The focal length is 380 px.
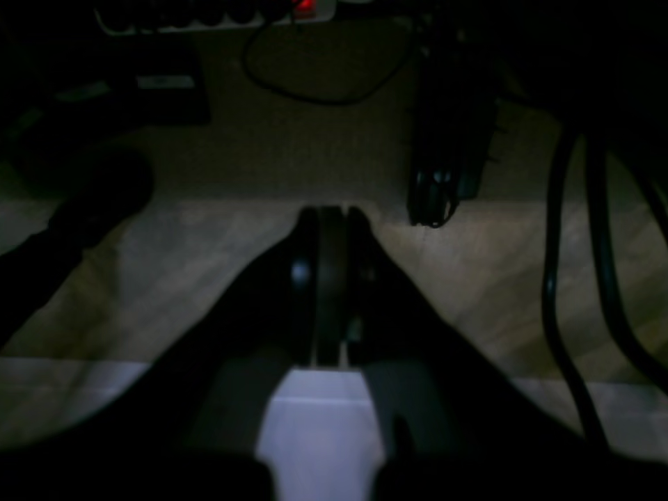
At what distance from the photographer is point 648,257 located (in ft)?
1.09

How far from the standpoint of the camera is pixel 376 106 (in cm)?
26.2

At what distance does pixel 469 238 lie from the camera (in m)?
0.33

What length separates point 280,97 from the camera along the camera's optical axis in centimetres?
26.0

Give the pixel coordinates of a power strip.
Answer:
(218, 14)

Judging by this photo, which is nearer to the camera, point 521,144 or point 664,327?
point 521,144

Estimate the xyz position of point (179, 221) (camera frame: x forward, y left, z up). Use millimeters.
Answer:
(325, 134, 25)

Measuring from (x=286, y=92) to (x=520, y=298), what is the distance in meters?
0.29

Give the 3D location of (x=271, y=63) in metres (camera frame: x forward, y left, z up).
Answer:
(0.246, 0.041, 0.122)

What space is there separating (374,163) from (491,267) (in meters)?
0.15

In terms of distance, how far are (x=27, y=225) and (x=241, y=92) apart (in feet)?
0.78

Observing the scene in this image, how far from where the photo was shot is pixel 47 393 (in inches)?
15.57

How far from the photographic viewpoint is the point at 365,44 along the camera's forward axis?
23.8 cm

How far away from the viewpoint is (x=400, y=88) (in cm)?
25.3

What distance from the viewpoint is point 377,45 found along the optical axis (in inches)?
9.32

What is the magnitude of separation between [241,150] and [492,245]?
0.23m

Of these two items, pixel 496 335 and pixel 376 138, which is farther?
pixel 496 335
